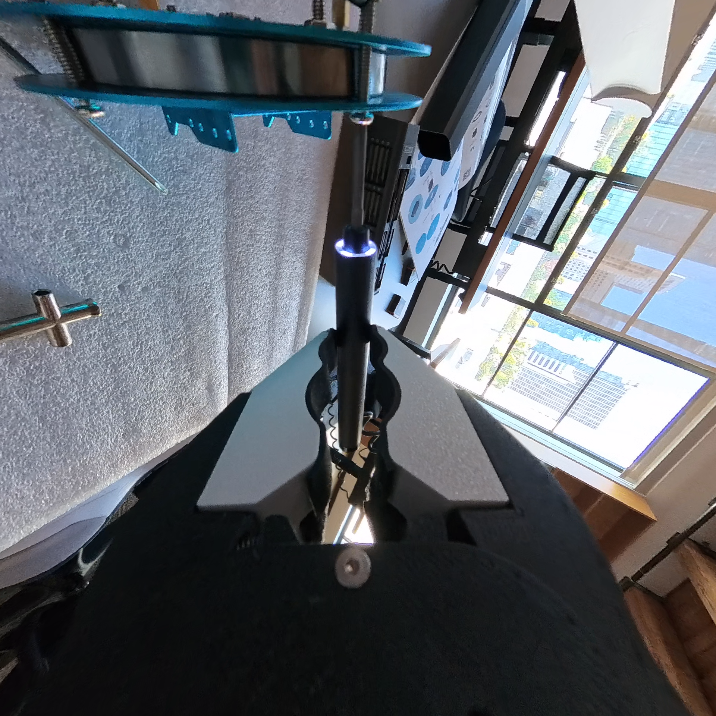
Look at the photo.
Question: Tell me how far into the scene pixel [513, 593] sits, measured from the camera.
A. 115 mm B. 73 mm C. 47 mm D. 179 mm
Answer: C. 47 mm

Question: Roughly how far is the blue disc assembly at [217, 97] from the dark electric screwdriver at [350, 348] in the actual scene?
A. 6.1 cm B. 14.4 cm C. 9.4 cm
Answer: C. 9.4 cm

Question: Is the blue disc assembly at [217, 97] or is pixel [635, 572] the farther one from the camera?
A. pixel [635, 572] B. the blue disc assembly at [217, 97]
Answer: A. pixel [635, 572]

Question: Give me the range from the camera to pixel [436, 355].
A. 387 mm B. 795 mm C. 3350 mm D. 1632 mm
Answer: D. 1632 mm

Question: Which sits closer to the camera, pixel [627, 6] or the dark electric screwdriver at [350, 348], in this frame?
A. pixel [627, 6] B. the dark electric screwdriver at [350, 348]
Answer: B. the dark electric screwdriver at [350, 348]

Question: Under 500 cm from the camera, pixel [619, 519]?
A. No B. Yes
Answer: B. Yes

